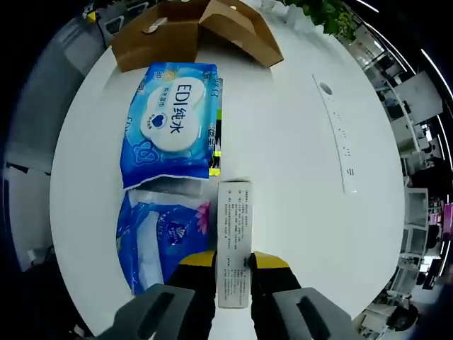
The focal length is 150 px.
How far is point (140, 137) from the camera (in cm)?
13.7
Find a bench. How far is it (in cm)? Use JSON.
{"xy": [297, 141], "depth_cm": 21.4}
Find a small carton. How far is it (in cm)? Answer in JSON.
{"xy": [234, 243], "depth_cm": 11.3}
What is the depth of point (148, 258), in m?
0.095
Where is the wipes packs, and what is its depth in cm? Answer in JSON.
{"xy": [173, 125], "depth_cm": 14.5}
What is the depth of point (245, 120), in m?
0.200
